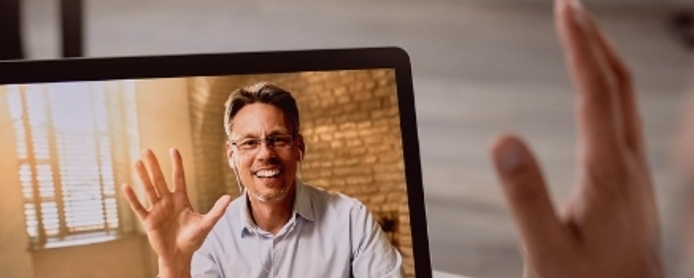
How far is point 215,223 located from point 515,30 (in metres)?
3.76

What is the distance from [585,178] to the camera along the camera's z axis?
749 mm

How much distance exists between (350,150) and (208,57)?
0.46ft

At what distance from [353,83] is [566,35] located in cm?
29

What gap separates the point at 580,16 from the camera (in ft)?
2.50

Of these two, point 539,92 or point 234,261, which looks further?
point 539,92

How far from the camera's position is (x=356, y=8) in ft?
15.7

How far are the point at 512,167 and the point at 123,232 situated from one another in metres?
0.36

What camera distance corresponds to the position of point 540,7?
4913 millimetres

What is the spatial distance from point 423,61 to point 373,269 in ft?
10.5

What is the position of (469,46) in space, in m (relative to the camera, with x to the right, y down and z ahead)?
(0.46, -0.35, 4.36)

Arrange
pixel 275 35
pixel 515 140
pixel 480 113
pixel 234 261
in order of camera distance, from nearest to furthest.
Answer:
pixel 515 140 → pixel 234 261 → pixel 480 113 → pixel 275 35

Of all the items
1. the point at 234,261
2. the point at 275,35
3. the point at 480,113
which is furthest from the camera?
the point at 275,35

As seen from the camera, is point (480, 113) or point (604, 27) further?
point (604, 27)

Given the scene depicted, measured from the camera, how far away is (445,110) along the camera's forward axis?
3712mm

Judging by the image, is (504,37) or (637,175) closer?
(637,175)

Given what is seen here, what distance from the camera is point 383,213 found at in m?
0.98

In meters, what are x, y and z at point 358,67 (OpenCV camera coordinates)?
(0.01, -0.06, 1.01)

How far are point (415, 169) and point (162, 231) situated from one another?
22 cm

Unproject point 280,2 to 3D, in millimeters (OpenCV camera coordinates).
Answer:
(-274, -565, 4853)

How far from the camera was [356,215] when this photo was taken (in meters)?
0.97

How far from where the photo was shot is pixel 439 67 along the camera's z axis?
13.4 feet

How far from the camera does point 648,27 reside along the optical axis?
467 centimetres
